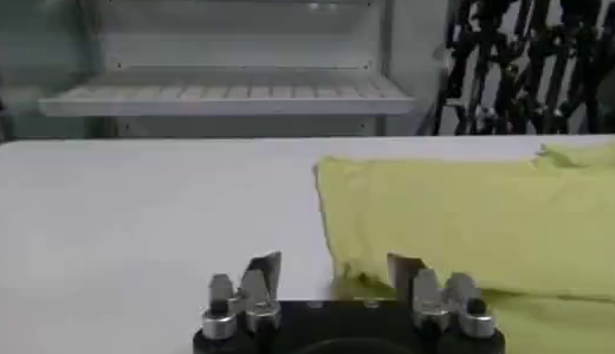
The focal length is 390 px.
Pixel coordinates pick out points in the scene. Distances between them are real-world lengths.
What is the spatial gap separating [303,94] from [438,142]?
554 millimetres

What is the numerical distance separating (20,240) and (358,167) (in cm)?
31.9

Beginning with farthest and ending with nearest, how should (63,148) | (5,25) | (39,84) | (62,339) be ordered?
(39,84)
(5,25)
(63,148)
(62,339)

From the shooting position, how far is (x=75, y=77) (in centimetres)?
110.2

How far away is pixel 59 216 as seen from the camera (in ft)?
1.133

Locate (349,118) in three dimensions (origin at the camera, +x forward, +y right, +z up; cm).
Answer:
(133.7, 14.5, 19.9)

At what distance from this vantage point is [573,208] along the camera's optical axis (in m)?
0.364

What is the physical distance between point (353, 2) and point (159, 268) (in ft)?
3.763

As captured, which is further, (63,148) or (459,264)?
(63,148)

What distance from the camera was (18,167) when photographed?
17.10 inches

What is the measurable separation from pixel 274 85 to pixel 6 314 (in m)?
0.908

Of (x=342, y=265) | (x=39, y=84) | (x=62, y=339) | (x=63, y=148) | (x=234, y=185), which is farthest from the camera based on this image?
(x=39, y=84)

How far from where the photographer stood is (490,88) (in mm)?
1066

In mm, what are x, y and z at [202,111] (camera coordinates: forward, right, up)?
(953, -255, 159)

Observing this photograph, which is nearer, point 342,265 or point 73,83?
point 342,265

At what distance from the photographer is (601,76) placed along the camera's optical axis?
1.291 metres

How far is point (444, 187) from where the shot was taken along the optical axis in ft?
1.317

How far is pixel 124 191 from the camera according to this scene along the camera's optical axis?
1.272 feet

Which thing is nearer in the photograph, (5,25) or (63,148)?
(63,148)

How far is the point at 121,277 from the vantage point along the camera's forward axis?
0.901ft

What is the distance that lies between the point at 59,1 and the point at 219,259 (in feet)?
3.563

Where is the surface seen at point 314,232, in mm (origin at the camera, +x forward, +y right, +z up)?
(328, 6, -46)

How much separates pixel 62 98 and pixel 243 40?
54.6cm
